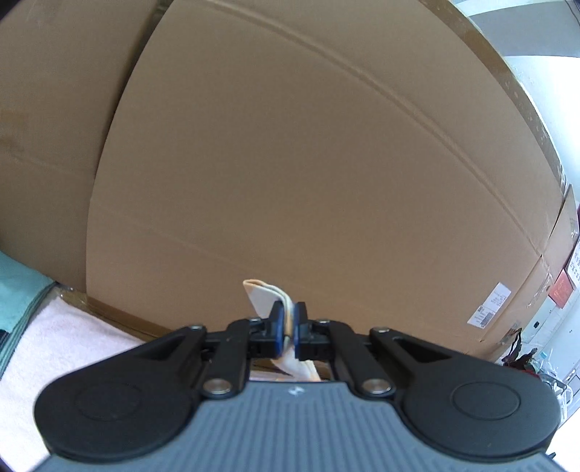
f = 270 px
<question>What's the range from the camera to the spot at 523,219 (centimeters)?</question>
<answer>about 31.3cm</answer>
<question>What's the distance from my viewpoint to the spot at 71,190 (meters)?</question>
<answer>about 0.229m</answer>
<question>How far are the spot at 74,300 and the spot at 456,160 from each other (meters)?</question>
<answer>about 0.515m</answer>
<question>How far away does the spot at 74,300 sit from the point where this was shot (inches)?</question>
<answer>about 10.6in</answer>
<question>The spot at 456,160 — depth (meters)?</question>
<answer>about 0.256m</answer>
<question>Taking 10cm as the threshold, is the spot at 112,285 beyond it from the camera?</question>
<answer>yes</answer>
